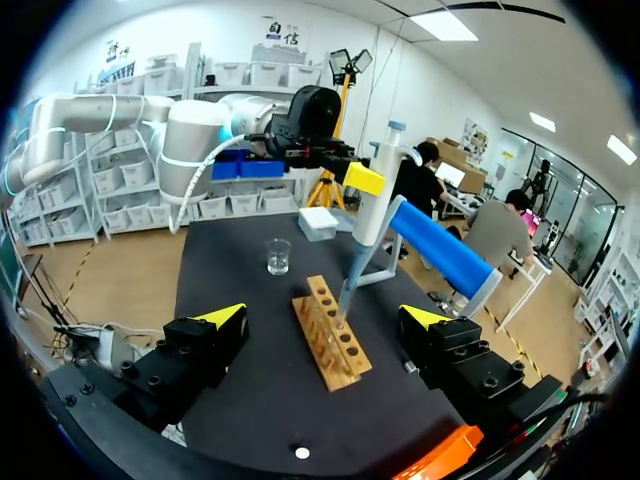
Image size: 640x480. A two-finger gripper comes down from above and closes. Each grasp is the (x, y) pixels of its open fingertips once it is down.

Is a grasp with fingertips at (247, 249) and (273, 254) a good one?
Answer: No

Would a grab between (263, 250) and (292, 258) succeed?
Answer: Yes

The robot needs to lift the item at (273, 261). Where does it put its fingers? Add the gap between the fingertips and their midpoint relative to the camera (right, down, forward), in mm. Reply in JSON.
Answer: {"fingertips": [[261, 255], [293, 256]], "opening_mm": 87, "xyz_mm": [-130, 61, 572]}

